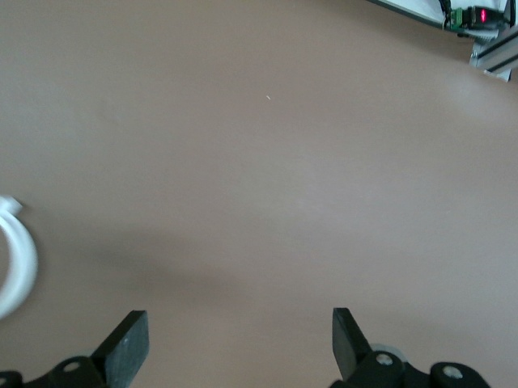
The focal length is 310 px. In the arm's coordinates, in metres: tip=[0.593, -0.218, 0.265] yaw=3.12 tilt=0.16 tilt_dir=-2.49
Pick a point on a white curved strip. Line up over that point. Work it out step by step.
White curved strip: at (17, 287)
Going straight down, the gripper lands at: (229, 245)
Offset right in the image ≈ -0.270 m
Offset up in the image ≈ -0.044 m
Image right, in the arm's axes = (cos(yaw), sin(yaw)) = (cos(3.12), sin(3.12)) = (-1.000, 0.022)
Image up, in the arm's axes = (-sin(yaw), cos(yaw)) = (-0.022, -1.000)
Move = offset right * image right + offset up * image up = -0.270 * (-1.000, 0.022) + (-0.044) * (-0.022, -1.000) = (0.271, 0.038) m
New position = tip + move = (0.593, -0.218) + (0.271, 0.038) = (0.864, -0.180) m
Distance to move = sqrt(0.271^2 + 0.038^2) = 0.274 m
Already lined up (within 0.02 m)? 0.274 >= 0.02, so no
